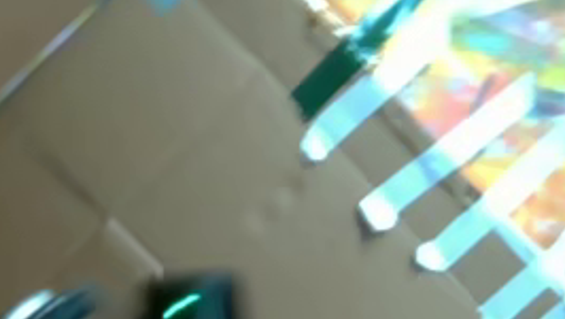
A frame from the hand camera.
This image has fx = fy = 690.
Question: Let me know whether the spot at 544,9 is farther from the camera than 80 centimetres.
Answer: Yes.

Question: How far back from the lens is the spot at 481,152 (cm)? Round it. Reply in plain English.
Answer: It's roughly 109 centimetres from the lens.

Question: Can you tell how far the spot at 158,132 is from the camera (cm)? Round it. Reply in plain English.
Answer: Around 97 centimetres.

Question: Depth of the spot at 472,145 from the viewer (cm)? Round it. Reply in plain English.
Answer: Looks like 109 centimetres.

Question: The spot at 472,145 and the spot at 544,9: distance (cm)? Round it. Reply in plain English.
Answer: Approximately 23 centimetres.

